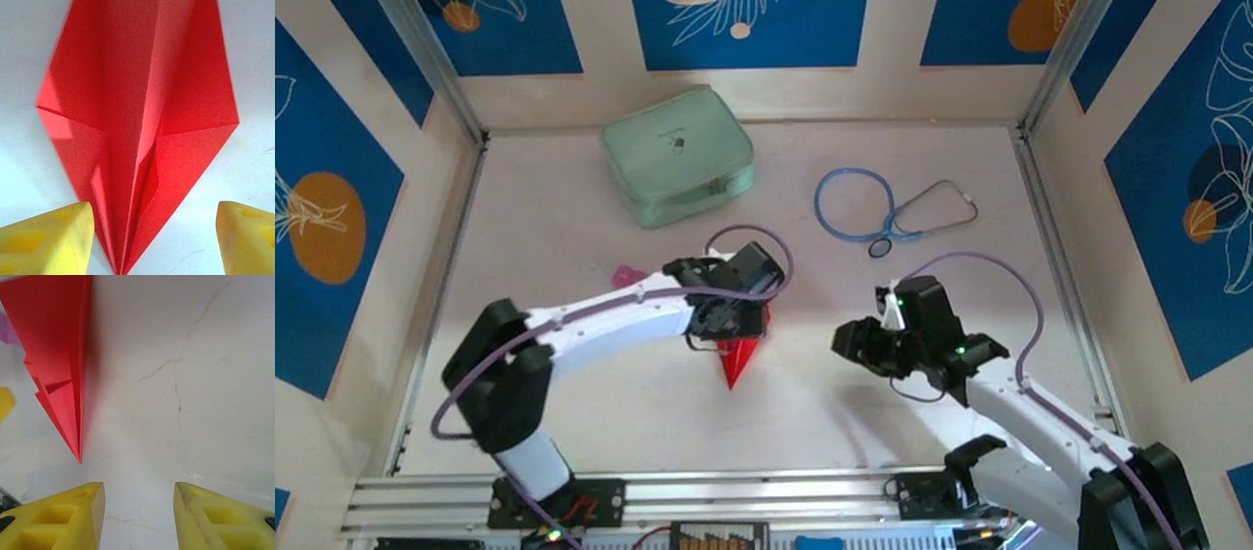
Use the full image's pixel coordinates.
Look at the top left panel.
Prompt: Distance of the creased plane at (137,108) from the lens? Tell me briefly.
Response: Somewhere near 0.142 m.

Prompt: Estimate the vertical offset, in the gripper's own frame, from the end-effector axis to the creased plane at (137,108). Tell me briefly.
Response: Target offset 0.016 m up.

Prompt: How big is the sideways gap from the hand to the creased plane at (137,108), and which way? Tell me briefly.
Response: 0.009 m to the left, more or less.

